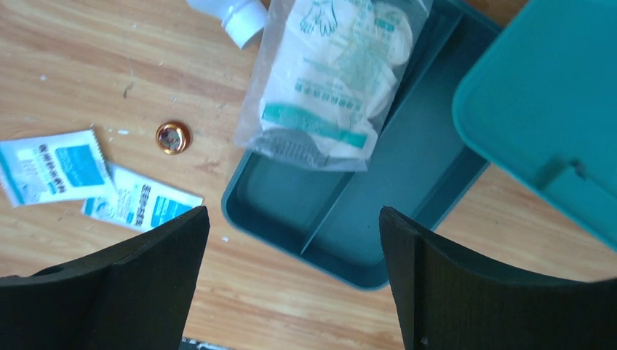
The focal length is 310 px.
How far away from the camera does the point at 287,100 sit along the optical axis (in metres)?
0.198

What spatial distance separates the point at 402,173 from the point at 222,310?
22.6 cm

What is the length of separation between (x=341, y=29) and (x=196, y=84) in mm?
120

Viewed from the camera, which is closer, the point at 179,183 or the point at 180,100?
the point at 180,100

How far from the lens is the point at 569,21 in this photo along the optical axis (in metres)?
0.148

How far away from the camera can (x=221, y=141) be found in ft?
0.840

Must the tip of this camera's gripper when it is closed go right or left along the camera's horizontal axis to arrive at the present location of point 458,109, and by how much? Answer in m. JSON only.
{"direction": "right", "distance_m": 0.082}

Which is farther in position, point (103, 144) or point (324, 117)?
point (103, 144)

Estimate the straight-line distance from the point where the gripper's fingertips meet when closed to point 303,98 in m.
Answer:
0.084

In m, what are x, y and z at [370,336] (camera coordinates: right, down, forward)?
(0.067, 0.169, 0.323)

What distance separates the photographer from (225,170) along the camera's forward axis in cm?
26.5

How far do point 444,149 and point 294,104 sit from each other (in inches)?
5.07

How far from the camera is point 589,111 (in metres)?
0.158

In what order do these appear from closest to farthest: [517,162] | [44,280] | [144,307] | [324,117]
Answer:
[44,280], [144,307], [517,162], [324,117]

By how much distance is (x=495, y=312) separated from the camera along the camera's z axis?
59mm

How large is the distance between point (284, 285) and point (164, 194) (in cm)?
14.1

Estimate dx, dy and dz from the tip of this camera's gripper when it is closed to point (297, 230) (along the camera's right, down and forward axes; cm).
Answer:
(-0.1, 3.1, 13.0)

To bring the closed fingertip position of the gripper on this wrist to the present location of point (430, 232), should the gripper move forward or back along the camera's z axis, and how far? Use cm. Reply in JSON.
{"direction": "back", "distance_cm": 4.1}

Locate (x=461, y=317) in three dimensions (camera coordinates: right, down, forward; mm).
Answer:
(36, 33, 71)

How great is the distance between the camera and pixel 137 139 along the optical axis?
25.8cm

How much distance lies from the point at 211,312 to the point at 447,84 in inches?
11.97

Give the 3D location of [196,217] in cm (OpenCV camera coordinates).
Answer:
(-4.6, 1.9, 13.2)

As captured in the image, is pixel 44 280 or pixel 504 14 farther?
pixel 504 14

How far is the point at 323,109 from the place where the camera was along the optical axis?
20.4 centimetres

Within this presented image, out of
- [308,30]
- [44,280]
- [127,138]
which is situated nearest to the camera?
[44,280]

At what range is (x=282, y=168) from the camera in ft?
0.851
